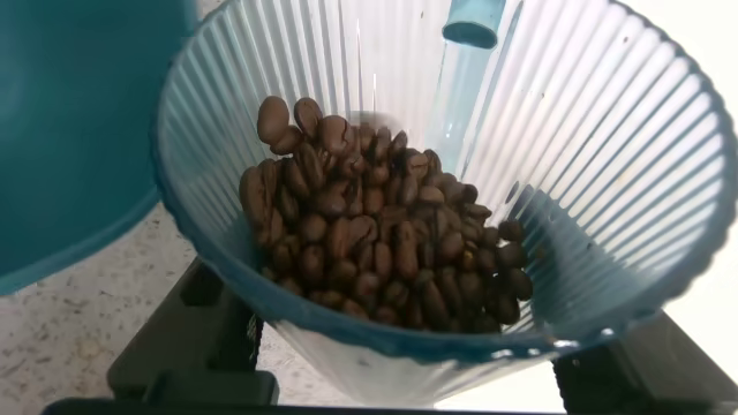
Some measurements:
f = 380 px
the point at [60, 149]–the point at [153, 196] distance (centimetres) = 4.9
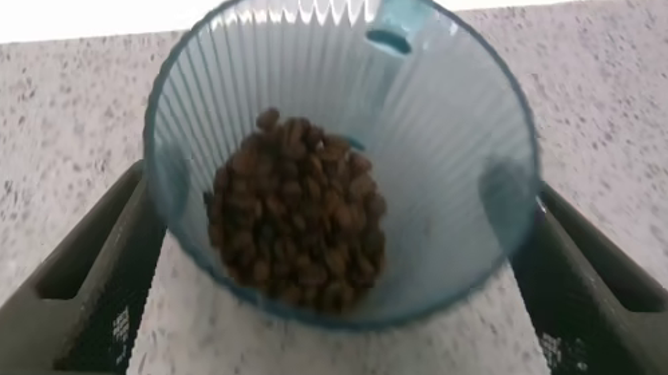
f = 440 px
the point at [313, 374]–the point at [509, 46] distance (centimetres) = 20.3
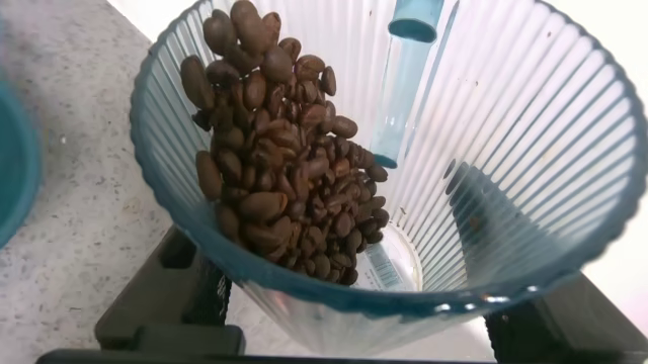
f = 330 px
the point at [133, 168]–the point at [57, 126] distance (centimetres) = 5.4
